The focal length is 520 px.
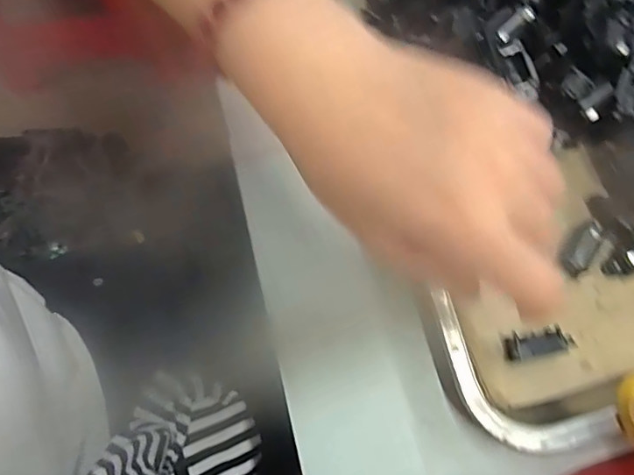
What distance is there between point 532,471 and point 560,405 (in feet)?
0.118

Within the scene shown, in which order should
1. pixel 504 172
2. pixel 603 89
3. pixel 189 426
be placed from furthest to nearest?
1. pixel 189 426
2. pixel 603 89
3. pixel 504 172

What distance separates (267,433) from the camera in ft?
1.392

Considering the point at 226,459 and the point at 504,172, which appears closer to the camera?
the point at 504,172

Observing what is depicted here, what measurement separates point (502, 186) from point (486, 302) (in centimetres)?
13.2

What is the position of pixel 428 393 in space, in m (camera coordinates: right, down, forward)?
(0.064, 0.089, 0.298)

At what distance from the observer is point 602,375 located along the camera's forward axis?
27.1 centimetres

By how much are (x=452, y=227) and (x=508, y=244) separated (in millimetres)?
20

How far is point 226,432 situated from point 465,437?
20.1 cm

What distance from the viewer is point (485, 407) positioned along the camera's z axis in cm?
25.6

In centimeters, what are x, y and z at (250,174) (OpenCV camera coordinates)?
(-3.9, -3.8, 31.3)

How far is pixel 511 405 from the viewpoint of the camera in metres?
0.272

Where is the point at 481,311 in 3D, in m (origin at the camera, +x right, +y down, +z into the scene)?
(0.091, 0.041, 0.286)

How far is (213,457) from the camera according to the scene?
41.2 centimetres

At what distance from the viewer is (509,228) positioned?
17.2 centimetres

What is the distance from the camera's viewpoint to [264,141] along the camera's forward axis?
0.306 metres

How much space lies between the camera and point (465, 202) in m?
0.170

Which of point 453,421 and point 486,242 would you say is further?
point 453,421

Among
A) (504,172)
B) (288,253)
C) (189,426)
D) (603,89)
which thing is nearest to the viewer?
(504,172)

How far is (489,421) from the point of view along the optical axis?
255 mm

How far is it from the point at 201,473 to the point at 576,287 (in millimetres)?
299

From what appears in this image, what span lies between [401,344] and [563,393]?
9.0 cm
